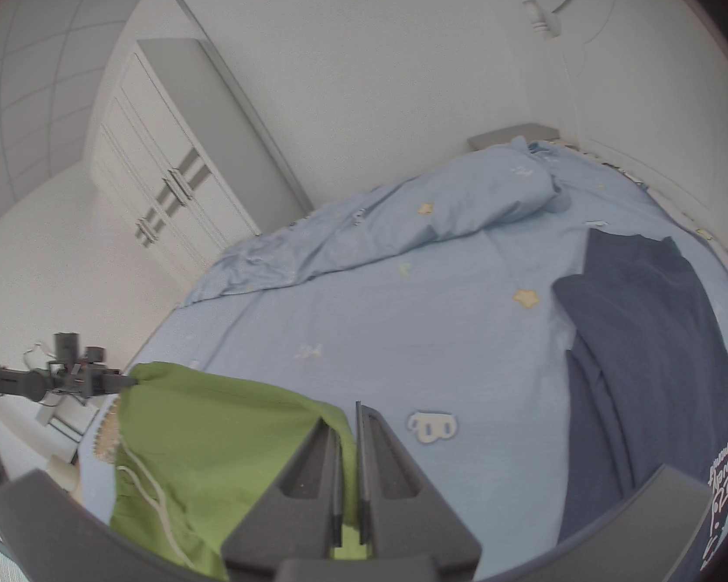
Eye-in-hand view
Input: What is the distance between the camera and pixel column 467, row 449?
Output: roughly 17.2 cm
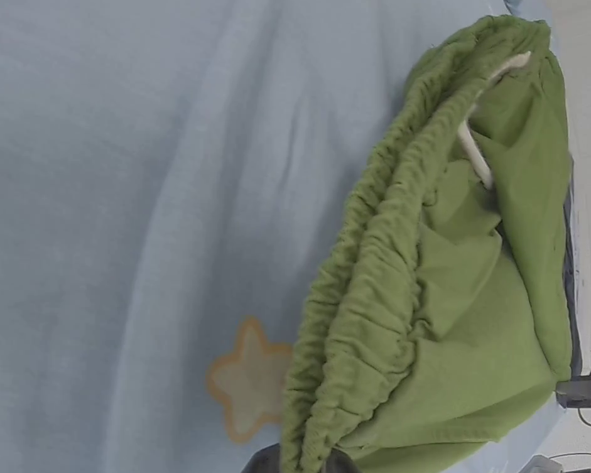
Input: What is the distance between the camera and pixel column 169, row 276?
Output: roughly 8.5 cm
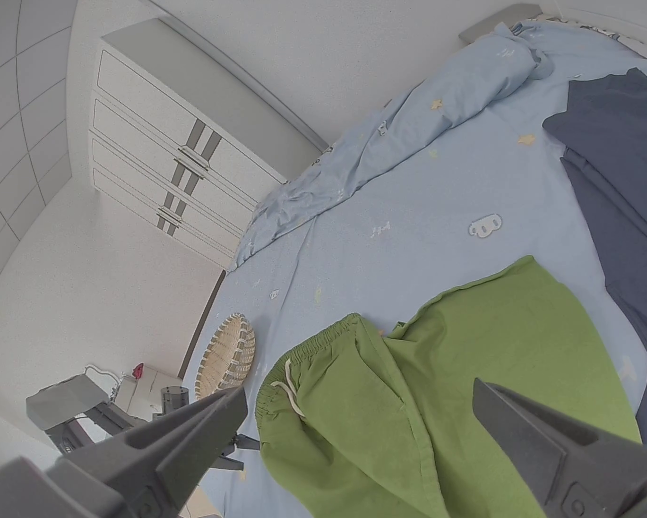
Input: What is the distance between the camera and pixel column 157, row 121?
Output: roughly 125.9 cm
